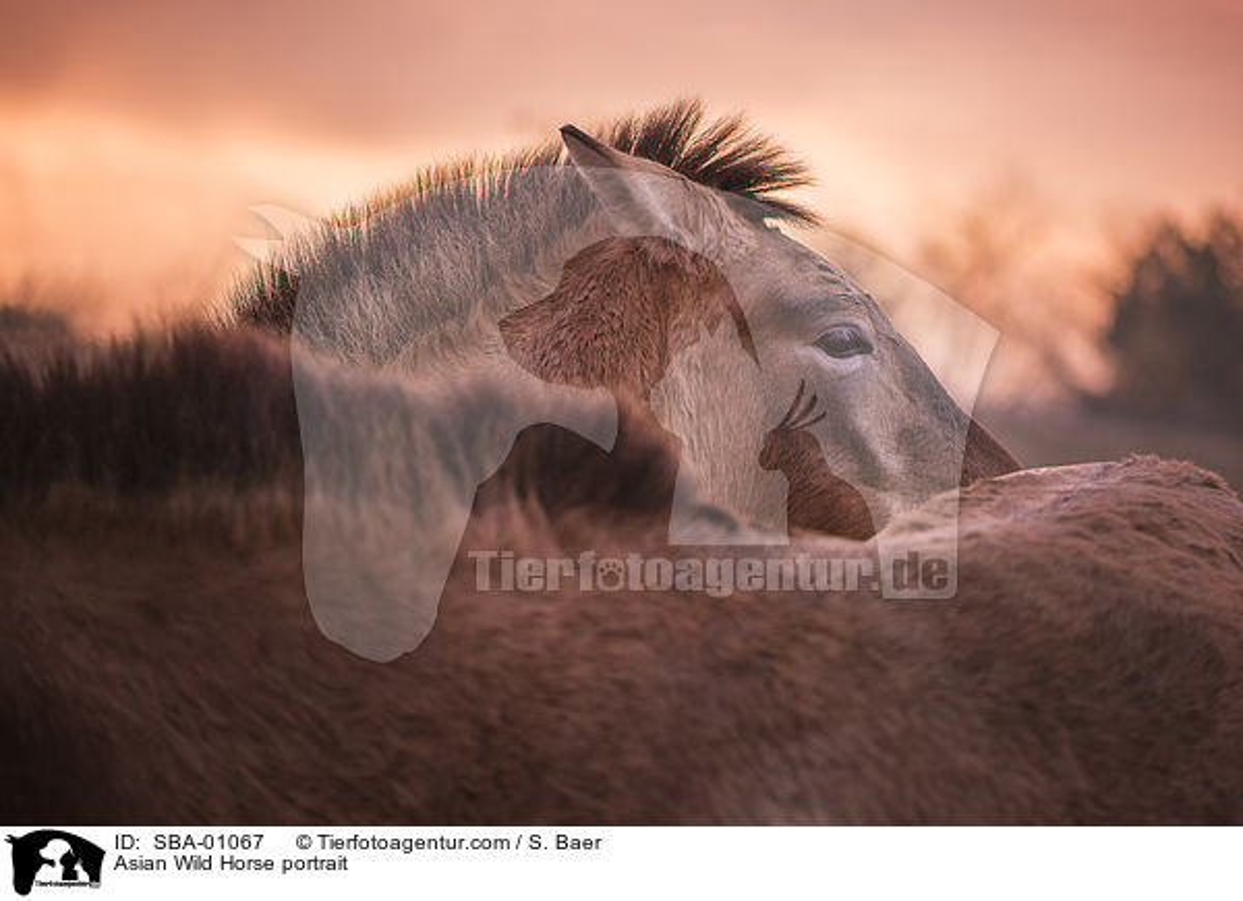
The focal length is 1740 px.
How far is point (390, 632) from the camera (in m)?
1.20
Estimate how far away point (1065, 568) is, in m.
1.32
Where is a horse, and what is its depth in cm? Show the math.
Location: (583, 346)
Edges: (297, 378), (893, 328)
Span in the image = sqrt((893 - 297)^2 + (378 - 328)^2) = 598 px
Actual span ≈ 64.0 cm
Distance = focal length * actual span / span in the image = 1740 * 64.0 / 598 = 186.2 cm
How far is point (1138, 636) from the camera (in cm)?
129.9
